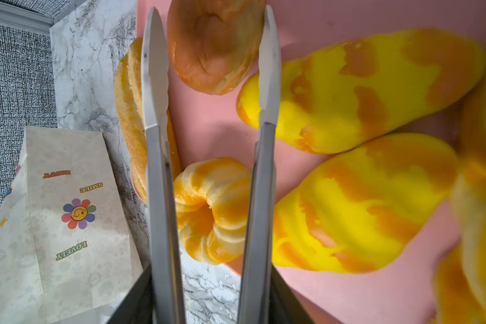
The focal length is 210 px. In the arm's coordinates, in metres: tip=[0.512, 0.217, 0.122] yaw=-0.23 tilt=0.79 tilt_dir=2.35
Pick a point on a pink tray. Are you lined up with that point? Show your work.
Pink tray: at (331, 7)
Going straight down, the gripper lands at: (277, 221)
Gap right in the image ≈ 0.025 m
Gap up in the image ≈ 0.139 m
Image right, in the arm's axes = (cos(yaw), sin(yaw)) = (cos(-0.23), sin(-0.23)) = (0.974, -0.228)
Image up, in the arm's axes = (-sin(yaw), cos(yaw)) = (0.228, 0.974)
Move = gap right * image right + gap up * image up = 0.025 * (0.974, -0.228) + 0.139 * (0.228, 0.974) = (0.056, 0.130) m
Target = tip + move = (0.512, 0.217) + (0.056, 0.130) = (0.568, 0.347) m
Length of the move = sqrt(0.056^2 + 0.130^2) = 0.142 m
Lined up (within 0.02 m)? 0.142 >= 0.02, so no
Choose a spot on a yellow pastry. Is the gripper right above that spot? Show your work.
Yellow pastry: at (379, 80)
Going straight down, the gripper lands at: (277, 221)
Gap right in the image ≈ 0.054 m
Gap up in the image ≈ 0.082 m
Image right, in the arm's axes = (cos(yaw), sin(yaw)) = (cos(-0.23), sin(-0.23)) = (0.974, -0.228)
Image up, in the arm's axes = (-sin(yaw), cos(yaw)) = (0.228, 0.974)
Move = gap right * image right + gap up * image up = 0.054 * (0.974, -0.228) + 0.082 * (0.228, 0.974) = (0.071, 0.068) m
Target = tip + move = (0.512, 0.217) + (0.071, 0.068) = (0.583, 0.285) m
Length of the move = sqrt(0.071^2 + 0.068^2) = 0.098 m
Lined up (within 0.02 m)? 0.098 >= 0.02, so no
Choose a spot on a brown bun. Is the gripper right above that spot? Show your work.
Brown bun: at (218, 3)
Going straight down, the gripper lands at: (277, 221)
Gap right in the image ≈ -0.022 m
Gap up in the image ≈ 0.130 m
Image right, in the arm's axes = (cos(yaw), sin(yaw)) = (cos(-0.23), sin(-0.23)) = (0.974, -0.228)
Image up, in the arm's axes = (-sin(yaw), cos(yaw)) = (0.228, 0.974)
Move = gap right * image right + gap up * image up = -0.022 * (0.974, -0.228) + 0.130 * (0.228, 0.974) = (0.008, 0.132) m
Target = tip + move = (0.512, 0.217) + (0.008, 0.132) = (0.520, 0.349) m
Length of the move = sqrt(0.008^2 + 0.132^2) = 0.132 m
Lined up (within 0.02 m)? 0.132 >= 0.02, so no
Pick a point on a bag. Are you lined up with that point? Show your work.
Bag: at (58, 268)
Going straight down, the gripper lands at: (277, 221)
Gap right in the image ≈ -0.262 m
Gap up in the image ≈ -0.102 m
Image right, in the arm's axes = (cos(yaw), sin(yaw)) = (cos(-0.23), sin(-0.23)) = (0.974, -0.228)
Image up, in the arm's axes = (-sin(yaw), cos(yaw)) = (0.228, 0.974)
Move = gap right * image right + gap up * image up = -0.262 * (0.974, -0.228) + (-0.102) * (0.228, 0.974) = (-0.278, -0.040) m
Target = tip + move = (0.512, 0.217) + (-0.278, -0.040) = (0.234, 0.177) m
Length of the move = sqrt((-0.278)^2 + (-0.040)^2) = 0.281 m
Lined up (within 0.02 m)? 0.281 >= 0.02, so no
